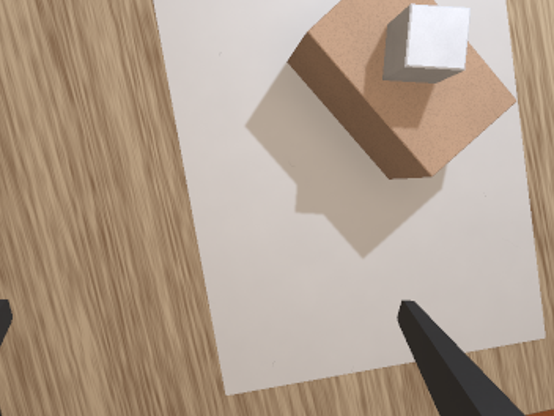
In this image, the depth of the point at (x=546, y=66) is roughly 49.6 cm.
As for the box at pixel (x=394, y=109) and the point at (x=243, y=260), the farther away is the point at (x=243, y=260).
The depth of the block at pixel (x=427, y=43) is 34.0 cm.
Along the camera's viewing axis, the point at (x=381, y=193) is 47.3 cm out.
